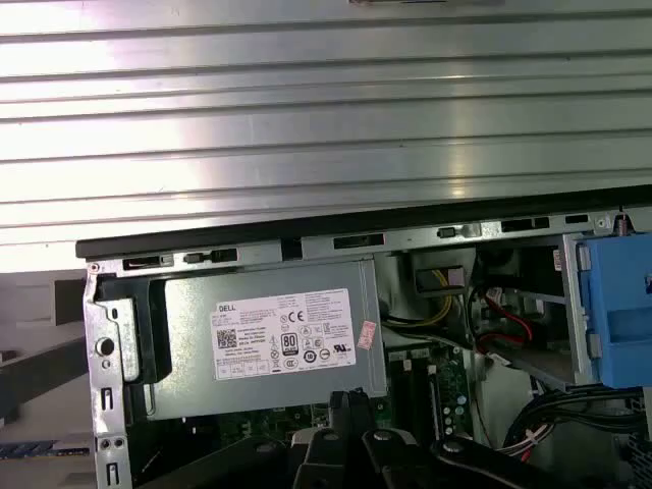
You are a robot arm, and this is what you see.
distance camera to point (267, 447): 0.101 meters
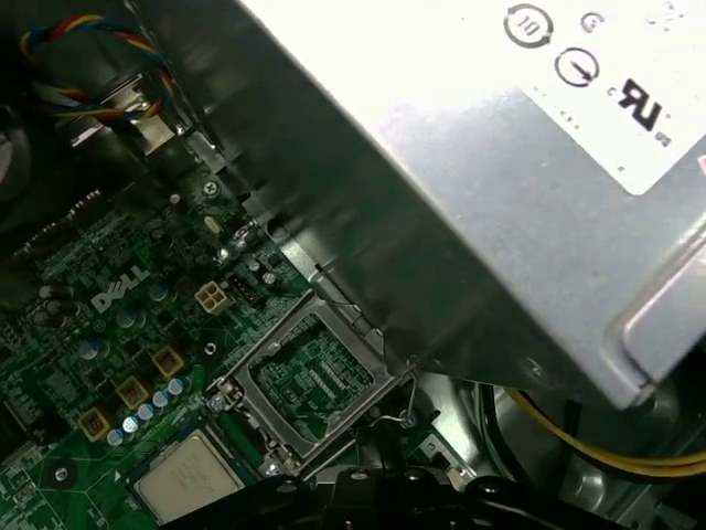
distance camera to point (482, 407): 0.174 meters
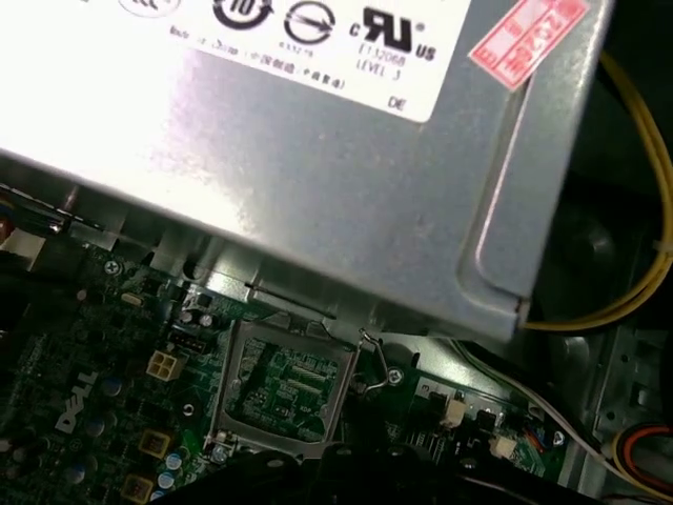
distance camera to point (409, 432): 0.173 meters
